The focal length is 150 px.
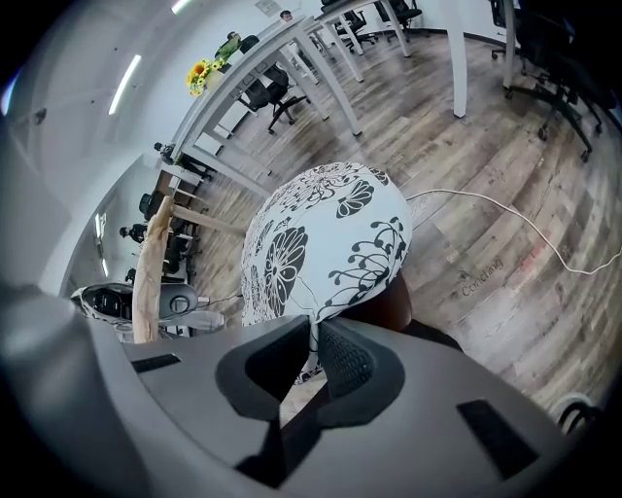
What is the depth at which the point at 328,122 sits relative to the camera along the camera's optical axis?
1.060 metres

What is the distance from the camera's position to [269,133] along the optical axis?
163.8cm

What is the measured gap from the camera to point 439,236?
491 millimetres

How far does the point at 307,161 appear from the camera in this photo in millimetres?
1058

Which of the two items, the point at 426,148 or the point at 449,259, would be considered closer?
the point at 449,259

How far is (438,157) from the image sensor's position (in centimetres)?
53.5

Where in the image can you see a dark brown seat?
(389, 302)

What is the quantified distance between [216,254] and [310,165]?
4.880ft

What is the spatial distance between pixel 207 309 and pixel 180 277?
1.420m

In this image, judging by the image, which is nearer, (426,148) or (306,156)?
(426,148)

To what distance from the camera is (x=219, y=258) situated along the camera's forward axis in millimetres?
1536

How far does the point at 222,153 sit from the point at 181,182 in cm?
192.7

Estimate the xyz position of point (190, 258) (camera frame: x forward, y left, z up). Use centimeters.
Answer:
(226.6, 226.0, -25.6)

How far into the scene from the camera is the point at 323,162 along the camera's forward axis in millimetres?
958

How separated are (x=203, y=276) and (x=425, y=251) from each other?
2.366 metres

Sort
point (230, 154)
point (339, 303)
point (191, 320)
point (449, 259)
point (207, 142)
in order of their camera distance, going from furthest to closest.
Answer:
1. point (207, 142)
2. point (230, 154)
3. point (191, 320)
4. point (449, 259)
5. point (339, 303)

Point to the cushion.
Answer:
(321, 243)

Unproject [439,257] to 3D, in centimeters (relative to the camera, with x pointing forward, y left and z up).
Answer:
(47.6, -49.9, -5.1)

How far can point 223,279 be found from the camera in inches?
53.78
